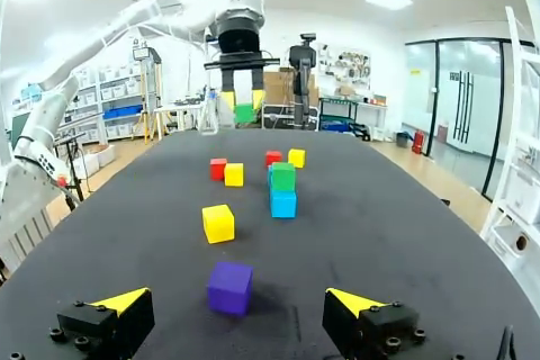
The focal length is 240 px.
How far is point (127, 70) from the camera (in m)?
3.582
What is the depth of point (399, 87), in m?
3.801
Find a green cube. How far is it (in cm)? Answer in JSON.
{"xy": [282, 172], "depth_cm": 30.0}
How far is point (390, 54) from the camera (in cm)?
347.9
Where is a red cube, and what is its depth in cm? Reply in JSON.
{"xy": [218, 165], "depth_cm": 41.4}
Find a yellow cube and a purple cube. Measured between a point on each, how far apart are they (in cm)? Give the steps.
Yellow cube: pixel (218, 219), depth ≈ 25.3 cm
Purple cube: pixel (231, 281), depth ≈ 17.3 cm
Gap across the image ≈ 4.7 cm
Depth gap = 25.3 − 17.3 = 8.0 cm
Straight-line distance = √(gap across the image² + depth gap²) = √(4.7² + 8.0²) = 9.3 cm
